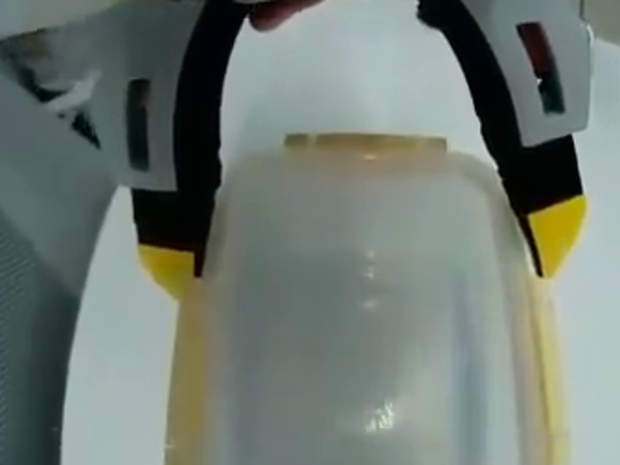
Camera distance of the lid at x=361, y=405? About 15.2 cm.
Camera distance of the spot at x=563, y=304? About 17.8 cm.
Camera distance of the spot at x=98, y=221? About 24.5 cm.
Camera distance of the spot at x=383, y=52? About 30.7 cm.
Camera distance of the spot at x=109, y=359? About 18.7 cm.
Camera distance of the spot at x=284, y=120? About 26.5 cm.
